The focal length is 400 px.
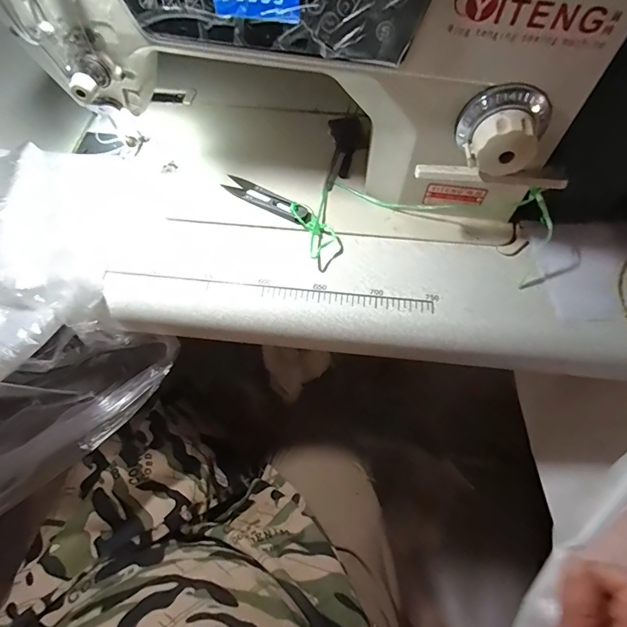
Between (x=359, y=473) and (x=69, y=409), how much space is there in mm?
325

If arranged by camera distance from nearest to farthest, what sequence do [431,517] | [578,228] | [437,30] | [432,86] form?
[437,30], [432,86], [578,228], [431,517]

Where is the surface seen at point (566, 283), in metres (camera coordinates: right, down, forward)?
(0.224, -0.027, 0.356)

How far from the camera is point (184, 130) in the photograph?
455 millimetres

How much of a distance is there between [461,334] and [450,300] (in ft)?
0.105

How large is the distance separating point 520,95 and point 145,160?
0.362m

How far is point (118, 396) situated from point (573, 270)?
1.411 ft

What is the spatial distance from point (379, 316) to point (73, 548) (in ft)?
1.252

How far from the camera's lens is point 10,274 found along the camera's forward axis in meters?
0.340

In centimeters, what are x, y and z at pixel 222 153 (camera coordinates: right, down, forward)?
(-10.1, -17.7, 44.6)

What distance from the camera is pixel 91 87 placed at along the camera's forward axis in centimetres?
29.8

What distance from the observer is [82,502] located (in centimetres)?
44.0

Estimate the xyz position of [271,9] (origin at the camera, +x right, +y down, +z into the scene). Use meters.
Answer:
(-0.027, -0.198, 0.262)

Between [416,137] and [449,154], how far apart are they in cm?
3.2

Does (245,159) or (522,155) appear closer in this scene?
(522,155)

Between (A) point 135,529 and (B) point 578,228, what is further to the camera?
(A) point 135,529

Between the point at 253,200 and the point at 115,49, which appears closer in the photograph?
the point at 115,49

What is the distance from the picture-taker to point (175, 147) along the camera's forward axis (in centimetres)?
44.5

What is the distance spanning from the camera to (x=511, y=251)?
377mm

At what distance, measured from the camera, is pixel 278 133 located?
0.457 metres

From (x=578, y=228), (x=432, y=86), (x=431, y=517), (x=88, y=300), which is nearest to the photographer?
(x=432, y=86)

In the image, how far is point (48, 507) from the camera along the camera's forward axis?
0.438 meters

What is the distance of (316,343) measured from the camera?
36.3 cm
